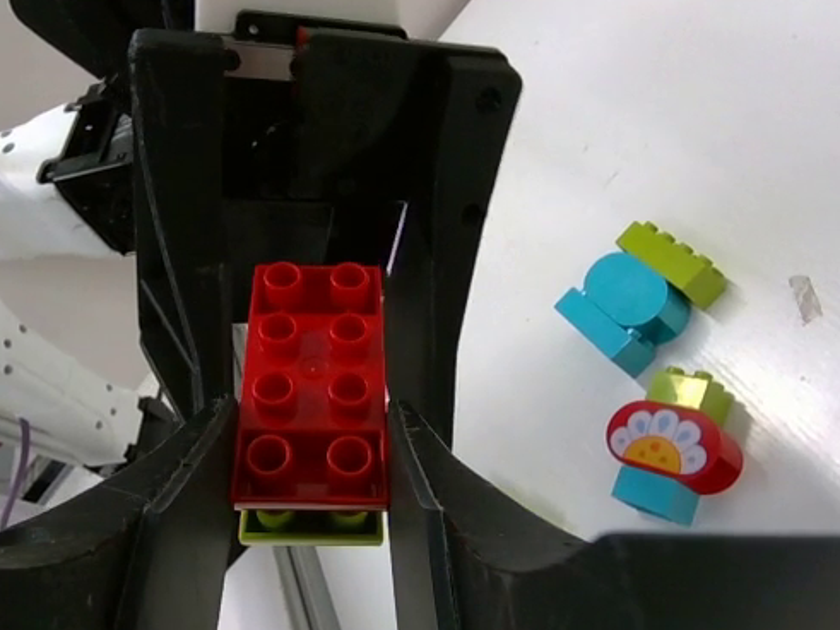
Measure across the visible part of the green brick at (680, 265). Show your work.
Physical size ~ 7.0 cm
Endpoints: (628, 226), (719, 295)
Size in pixels = sqrt((719 - 628)**2 + (295 - 226)**2) = 114 px
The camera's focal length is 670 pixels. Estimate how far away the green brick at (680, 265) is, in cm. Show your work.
Depth = focal length * physical size / size in pixels = 670 * 7.0 / 114 = 41.1 cm
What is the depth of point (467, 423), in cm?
50.8
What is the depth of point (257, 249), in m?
0.202
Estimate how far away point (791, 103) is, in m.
0.423
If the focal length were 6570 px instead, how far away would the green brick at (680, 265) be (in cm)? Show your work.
Depth = focal length * physical size / size in pixels = 6570 * 7.0 / 114 = 403.4 cm
